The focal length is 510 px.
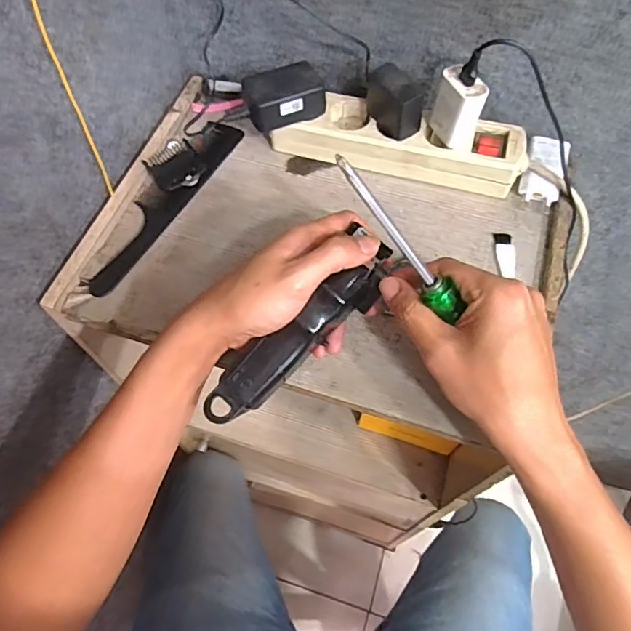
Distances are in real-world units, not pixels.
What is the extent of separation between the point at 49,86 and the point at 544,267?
41.5cm

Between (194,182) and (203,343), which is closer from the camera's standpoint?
(203,343)

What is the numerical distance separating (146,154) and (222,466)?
498 millimetres

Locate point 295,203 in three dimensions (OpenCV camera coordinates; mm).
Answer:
(-19, -104, 474)

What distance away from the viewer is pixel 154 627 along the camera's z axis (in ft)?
1.928

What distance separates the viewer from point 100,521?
1.132 feet

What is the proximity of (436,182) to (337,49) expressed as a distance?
153 millimetres

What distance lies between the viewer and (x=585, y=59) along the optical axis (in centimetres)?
41.1

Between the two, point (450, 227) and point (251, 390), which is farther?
point (450, 227)

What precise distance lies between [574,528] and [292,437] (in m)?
0.402

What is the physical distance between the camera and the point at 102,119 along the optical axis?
0.436 m

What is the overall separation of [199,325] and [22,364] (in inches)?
7.47

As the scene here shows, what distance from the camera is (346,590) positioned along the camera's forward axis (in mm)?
1110

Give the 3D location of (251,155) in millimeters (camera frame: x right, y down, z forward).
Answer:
(-62, -157, 499)

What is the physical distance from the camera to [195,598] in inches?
23.04

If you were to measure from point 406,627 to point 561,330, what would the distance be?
0.438 m

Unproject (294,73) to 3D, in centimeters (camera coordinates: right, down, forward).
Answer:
(-1.8, -21.4, 45.0)

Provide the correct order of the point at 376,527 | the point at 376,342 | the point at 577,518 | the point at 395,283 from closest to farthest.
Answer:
1. the point at 577,518
2. the point at 395,283
3. the point at 376,342
4. the point at 376,527

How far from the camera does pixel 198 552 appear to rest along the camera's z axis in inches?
25.36

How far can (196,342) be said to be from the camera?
348 millimetres

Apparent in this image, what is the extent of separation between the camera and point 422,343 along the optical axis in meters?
0.320

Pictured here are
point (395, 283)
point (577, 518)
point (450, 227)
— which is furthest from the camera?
point (450, 227)

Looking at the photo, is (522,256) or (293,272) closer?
(293,272)
